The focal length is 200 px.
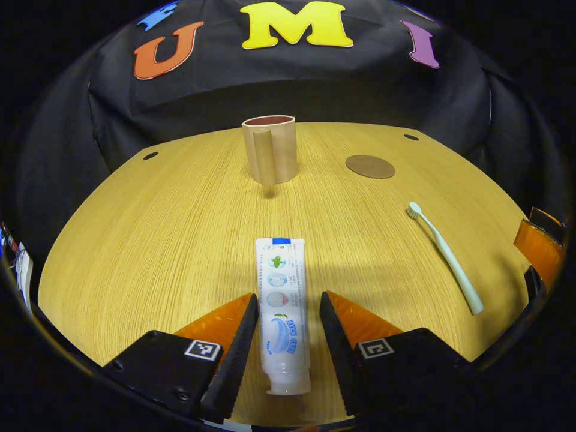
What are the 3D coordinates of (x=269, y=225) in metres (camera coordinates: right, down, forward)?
(-0.019, 0.011, 0.202)

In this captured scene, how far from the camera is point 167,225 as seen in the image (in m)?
0.207

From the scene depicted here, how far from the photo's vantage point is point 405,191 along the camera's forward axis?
0.236 meters

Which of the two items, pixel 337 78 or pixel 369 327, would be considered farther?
pixel 337 78

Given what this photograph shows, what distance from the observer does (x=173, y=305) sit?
0.426 ft

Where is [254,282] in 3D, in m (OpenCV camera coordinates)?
(-0.028, 0.064, 0.152)

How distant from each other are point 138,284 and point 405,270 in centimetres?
26.5

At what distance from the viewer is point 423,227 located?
0.598 feet

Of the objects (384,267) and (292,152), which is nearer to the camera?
(384,267)

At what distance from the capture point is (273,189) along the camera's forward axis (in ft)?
0.827

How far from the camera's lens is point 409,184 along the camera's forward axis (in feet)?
0.816

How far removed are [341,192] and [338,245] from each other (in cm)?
9.2

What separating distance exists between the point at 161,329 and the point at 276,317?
0.105m

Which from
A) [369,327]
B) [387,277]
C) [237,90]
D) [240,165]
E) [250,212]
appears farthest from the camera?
[237,90]

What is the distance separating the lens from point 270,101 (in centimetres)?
49.2

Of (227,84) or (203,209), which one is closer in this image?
(203,209)

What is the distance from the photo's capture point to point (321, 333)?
11.5 cm

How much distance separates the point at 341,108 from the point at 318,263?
0.582 metres

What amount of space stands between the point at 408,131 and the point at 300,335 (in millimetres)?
708

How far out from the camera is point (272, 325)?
0.385 feet

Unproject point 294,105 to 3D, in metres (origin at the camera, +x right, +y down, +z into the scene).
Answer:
(0.019, -0.390, 0.507)

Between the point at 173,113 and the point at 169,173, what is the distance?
0.358 meters

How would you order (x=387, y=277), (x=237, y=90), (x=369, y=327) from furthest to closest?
(x=237, y=90) > (x=387, y=277) > (x=369, y=327)
